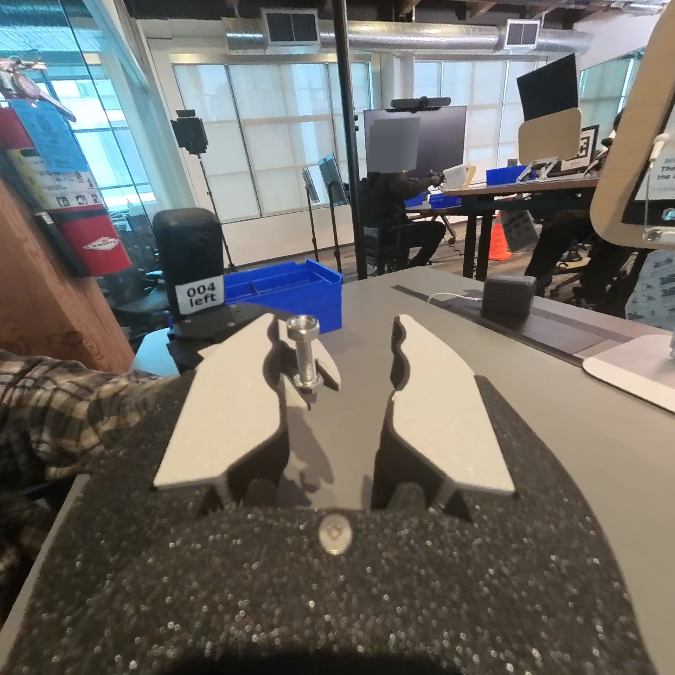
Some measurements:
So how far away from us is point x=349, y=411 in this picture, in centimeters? About 33.8cm from the camera.
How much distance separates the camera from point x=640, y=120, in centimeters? I'd estimate 28.8cm.
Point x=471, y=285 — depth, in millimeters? Close to 666mm.
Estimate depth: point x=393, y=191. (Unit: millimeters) I'd say 2268mm.
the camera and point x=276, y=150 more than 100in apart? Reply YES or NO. YES
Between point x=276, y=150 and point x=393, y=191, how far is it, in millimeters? Looks like 3224mm.
